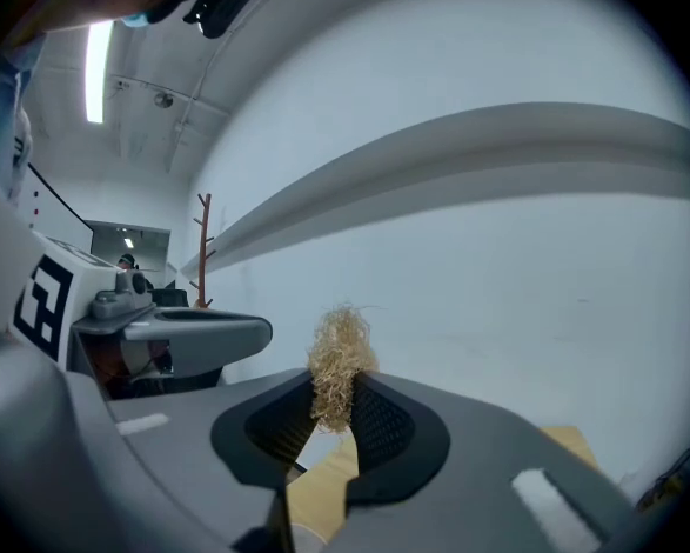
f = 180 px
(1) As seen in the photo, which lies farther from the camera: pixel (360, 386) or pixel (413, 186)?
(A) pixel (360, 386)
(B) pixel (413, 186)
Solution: (B)
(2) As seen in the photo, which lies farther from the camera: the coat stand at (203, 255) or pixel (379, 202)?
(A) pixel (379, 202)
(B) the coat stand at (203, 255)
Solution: (B)
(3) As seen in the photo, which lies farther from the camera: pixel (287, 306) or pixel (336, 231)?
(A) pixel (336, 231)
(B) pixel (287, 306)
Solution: (B)
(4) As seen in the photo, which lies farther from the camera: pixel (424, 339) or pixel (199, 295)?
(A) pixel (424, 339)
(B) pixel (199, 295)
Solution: (B)
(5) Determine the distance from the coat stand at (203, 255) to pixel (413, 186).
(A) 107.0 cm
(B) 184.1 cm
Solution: (A)
